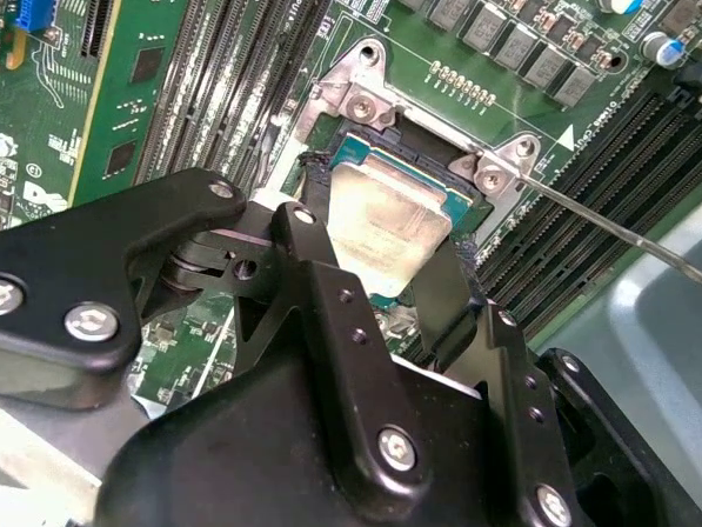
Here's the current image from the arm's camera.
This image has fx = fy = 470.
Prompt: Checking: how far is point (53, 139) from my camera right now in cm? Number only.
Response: 15.0

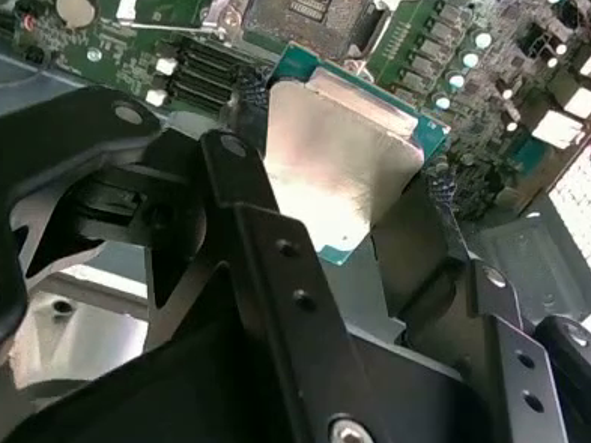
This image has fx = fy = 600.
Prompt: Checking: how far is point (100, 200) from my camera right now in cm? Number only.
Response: 10.0

